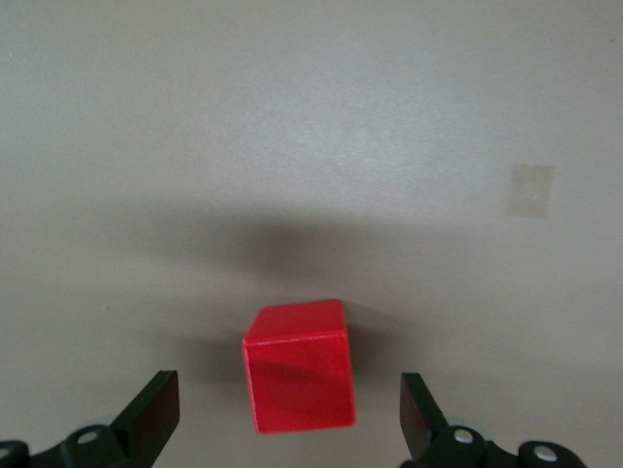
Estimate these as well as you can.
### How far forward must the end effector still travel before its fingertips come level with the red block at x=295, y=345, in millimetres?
5 mm

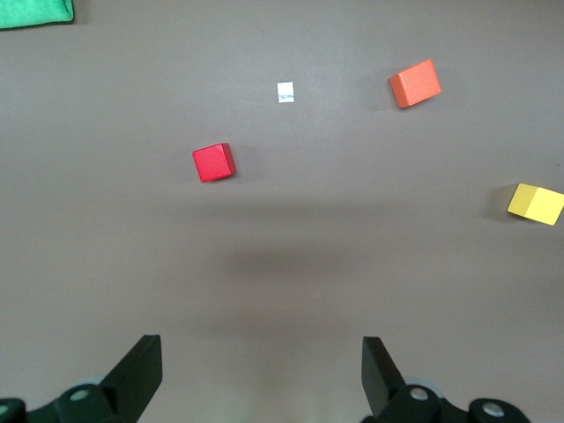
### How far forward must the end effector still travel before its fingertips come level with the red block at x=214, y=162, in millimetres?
368 mm

